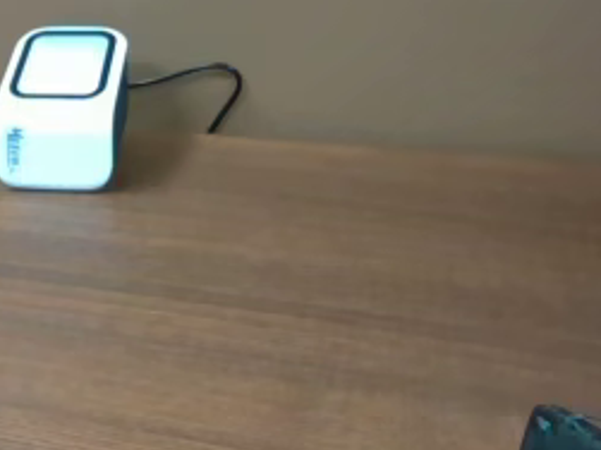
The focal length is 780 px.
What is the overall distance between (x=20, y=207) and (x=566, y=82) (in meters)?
0.413

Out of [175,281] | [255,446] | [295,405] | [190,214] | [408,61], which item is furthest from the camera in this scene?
[408,61]

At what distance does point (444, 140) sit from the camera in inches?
25.58

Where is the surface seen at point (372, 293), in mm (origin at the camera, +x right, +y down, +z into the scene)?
(38, 37, 456)

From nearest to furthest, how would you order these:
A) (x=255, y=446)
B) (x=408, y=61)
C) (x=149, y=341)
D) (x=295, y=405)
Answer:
1. (x=255, y=446)
2. (x=295, y=405)
3. (x=149, y=341)
4. (x=408, y=61)

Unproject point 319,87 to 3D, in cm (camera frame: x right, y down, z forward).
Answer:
(1.4, -11.1, 63.4)

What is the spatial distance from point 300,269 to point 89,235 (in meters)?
0.136

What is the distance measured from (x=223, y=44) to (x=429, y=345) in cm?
31.4

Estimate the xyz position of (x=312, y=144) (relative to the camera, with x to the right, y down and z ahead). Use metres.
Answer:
(0.008, -0.064, 0.627)

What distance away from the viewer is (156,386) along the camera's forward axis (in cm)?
37.3

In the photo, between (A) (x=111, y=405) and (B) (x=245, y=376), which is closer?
(A) (x=111, y=405)

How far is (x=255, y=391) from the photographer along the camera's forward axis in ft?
1.235

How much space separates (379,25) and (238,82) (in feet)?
0.393

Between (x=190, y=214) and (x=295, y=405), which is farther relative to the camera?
(x=190, y=214)

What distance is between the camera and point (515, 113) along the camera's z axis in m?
0.636

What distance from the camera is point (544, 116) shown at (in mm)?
635

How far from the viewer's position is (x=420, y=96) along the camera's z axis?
2.080ft

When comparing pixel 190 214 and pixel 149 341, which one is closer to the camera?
pixel 149 341

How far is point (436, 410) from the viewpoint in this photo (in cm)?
37.8

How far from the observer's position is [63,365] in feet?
1.246

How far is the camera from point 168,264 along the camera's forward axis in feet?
1.527

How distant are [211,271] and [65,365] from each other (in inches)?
4.46

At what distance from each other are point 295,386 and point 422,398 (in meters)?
0.058
